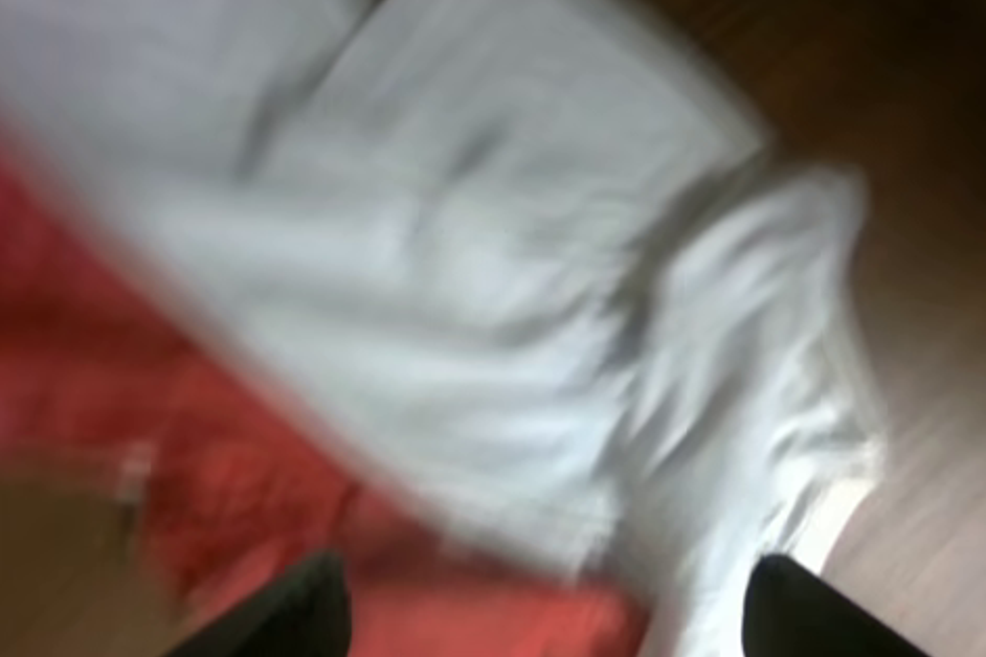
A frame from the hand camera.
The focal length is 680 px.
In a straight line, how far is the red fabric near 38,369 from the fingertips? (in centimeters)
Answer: 28.3
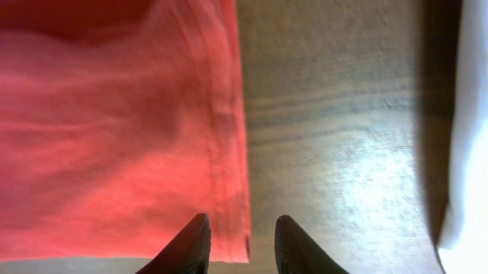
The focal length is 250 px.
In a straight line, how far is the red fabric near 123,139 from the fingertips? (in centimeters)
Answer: 8.2
